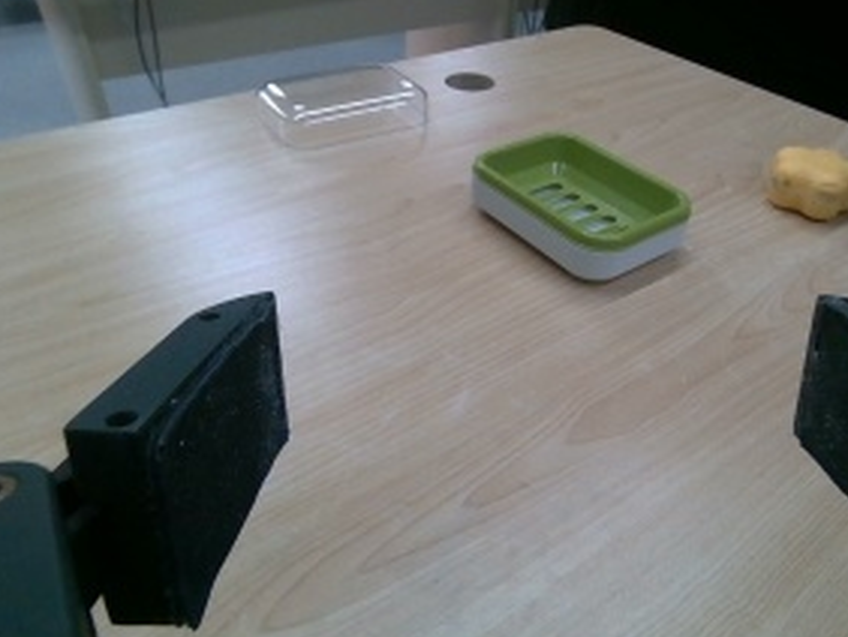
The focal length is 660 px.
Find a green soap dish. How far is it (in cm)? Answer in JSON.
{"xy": [593, 208], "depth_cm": 44.7}
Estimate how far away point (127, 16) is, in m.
1.433
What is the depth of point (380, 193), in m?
0.466
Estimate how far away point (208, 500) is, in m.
0.077
